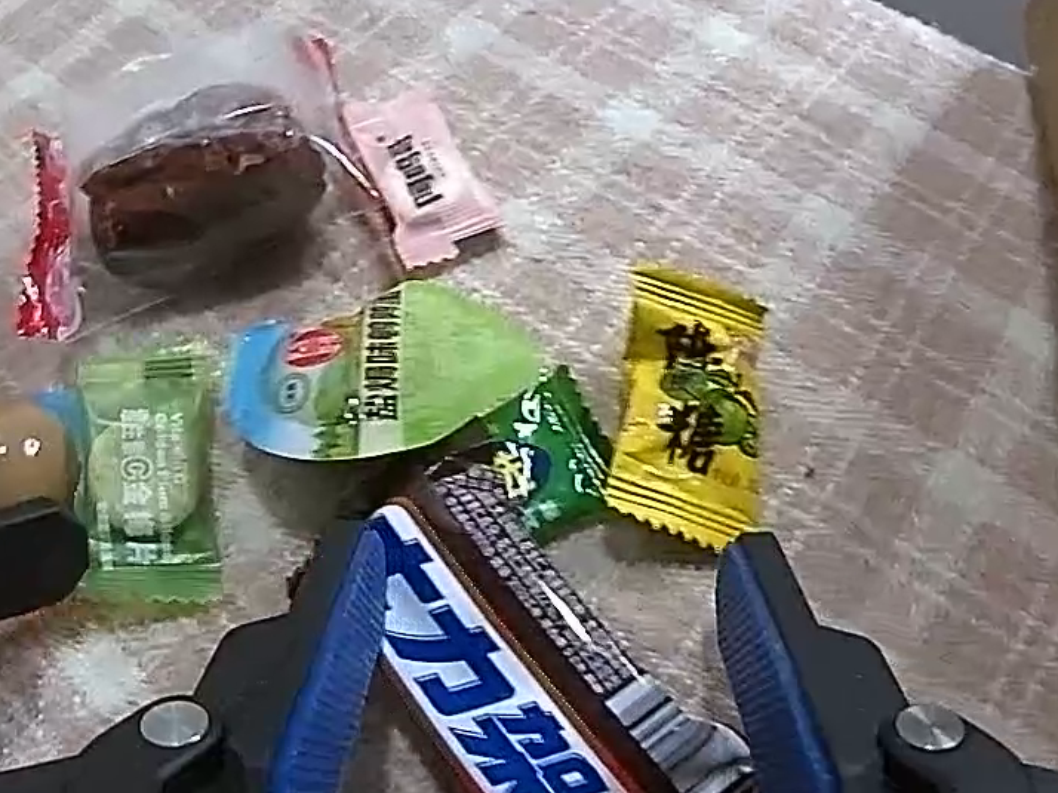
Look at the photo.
(1) If the camera photo were rotated 180 degrees, which side of the green-lidded jelly cup would the yellow candy at (686,408) appear on: left or right?
Solution: left
(2) If this photo were turned upside down, which would then appear higher in it: the pink sachet at (415,178) or the green-lidded jelly cup?
Solution: the green-lidded jelly cup
(3) Suppose the robot is aiming for the pink sachet at (415,178) but is positioned above the green candy at (148,475) by mistake. To fix this, should it move left or right?
Solution: right
(4) Swiping on a touchscreen showing this image from the pink sachet at (415,178) straight over to the green candy at (148,475), would the swipe go right or left?
Solution: left
(5) In a Cartesian frame with y pointing up over the image, would subtracting the y of the pink sachet at (415,178) from the y of the green-lidded jelly cup give a negative or positive number?
Solution: negative
(6) So that the arms' paths don't cross, which object should the left-hand arm in the image handle, the green-lidded jelly cup or the yellow candy at (686,408)?
Solution: the green-lidded jelly cup
